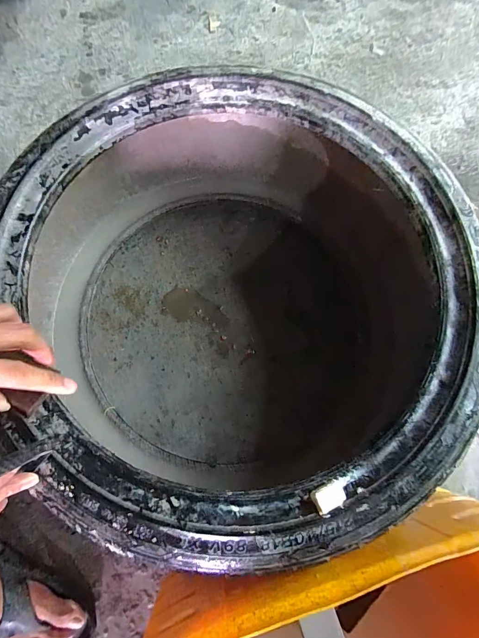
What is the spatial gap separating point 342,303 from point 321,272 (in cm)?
6.6

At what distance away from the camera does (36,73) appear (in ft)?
2.360

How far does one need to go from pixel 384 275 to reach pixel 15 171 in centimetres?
52.4

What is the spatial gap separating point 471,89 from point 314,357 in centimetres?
70.9

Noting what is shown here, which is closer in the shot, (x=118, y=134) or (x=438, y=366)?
(x=438, y=366)

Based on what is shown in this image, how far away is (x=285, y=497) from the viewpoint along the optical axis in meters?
0.301

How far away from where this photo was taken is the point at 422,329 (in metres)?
0.492

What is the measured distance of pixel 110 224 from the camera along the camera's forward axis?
601mm

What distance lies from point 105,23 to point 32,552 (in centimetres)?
108.0

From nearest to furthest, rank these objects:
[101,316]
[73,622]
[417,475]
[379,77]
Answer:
[417,475]
[73,622]
[101,316]
[379,77]

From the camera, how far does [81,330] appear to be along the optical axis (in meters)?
0.526

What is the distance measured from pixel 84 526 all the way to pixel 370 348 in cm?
43.5

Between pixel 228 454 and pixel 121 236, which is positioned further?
pixel 121 236

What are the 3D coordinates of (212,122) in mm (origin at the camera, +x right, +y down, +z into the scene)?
(-46, -307, 528)

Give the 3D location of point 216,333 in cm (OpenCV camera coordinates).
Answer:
(-4.3, 2.9, 56.8)

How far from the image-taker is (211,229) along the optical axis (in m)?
0.623

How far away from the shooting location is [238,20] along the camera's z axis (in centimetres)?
79.6

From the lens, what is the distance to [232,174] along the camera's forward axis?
630 mm

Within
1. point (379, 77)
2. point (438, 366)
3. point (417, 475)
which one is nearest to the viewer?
point (417, 475)

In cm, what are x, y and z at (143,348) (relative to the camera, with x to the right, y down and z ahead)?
(-16.9, 5.4, 55.1)

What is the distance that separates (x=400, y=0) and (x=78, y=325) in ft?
3.428

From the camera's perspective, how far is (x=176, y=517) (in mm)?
281

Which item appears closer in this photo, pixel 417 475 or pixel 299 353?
pixel 417 475
